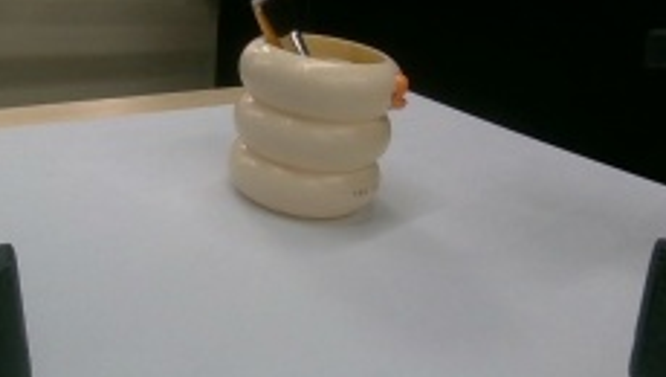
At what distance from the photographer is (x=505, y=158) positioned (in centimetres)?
59.5

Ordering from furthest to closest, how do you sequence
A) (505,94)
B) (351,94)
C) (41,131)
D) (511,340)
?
(505,94) > (41,131) > (351,94) > (511,340)

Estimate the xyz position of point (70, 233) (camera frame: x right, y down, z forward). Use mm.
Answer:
(-142, 24, 328)

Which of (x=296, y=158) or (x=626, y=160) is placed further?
(x=626, y=160)

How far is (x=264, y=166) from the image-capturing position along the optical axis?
15.27 inches

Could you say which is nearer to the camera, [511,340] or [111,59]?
[511,340]

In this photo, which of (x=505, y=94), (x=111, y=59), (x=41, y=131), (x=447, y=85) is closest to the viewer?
(x=41, y=131)

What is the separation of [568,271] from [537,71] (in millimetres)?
886

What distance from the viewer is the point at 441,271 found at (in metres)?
0.370

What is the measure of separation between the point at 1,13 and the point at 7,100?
217 millimetres

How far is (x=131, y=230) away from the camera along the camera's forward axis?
0.345 meters

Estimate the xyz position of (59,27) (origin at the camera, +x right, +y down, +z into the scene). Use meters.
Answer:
(-0.713, -0.419, 1.592)

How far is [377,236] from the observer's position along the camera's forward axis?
15.62 inches

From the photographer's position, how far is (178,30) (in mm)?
1904

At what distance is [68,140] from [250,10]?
1200 mm

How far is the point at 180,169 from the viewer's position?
1.420 ft

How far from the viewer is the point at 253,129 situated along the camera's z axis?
0.384 m

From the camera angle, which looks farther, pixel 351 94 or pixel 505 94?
pixel 505 94

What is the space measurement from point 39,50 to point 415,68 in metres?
0.952

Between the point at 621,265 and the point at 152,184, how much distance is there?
0.309 meters

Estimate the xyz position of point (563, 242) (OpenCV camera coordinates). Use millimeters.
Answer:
(154, 37, 440)

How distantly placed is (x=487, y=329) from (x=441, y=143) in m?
0.298

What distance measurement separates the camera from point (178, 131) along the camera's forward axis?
49.9 centimetres
